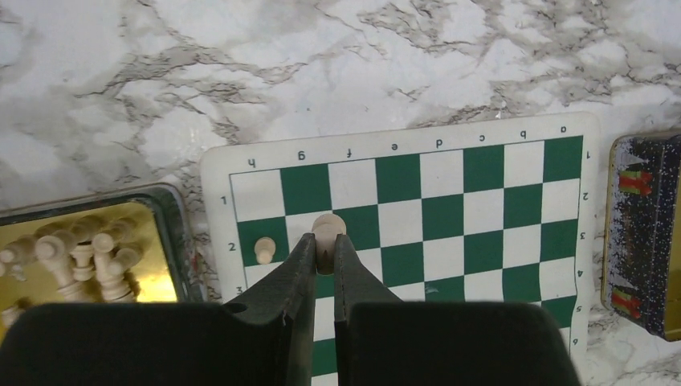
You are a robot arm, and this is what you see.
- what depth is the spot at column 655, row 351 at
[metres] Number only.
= 0.361
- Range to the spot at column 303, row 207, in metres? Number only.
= 0.273
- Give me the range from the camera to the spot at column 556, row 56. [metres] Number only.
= 0.282
